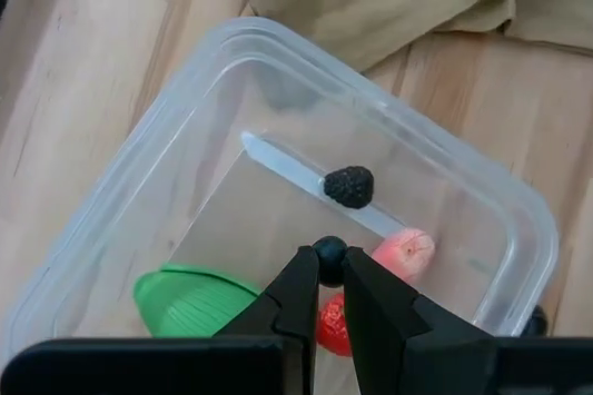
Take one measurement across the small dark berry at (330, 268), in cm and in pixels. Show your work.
Real size ≈ 1.5 cm
Opposite edges: (330, 236), (330, 286)
Apparent size = 286 − 236 = 50 px
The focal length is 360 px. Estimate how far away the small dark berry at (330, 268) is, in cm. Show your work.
Distance = focal length × real size / apparent size = 360 × 1.5 / 50 = 10.8 cm
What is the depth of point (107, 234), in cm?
20.0
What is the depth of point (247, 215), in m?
0.21
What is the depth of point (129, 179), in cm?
20.3
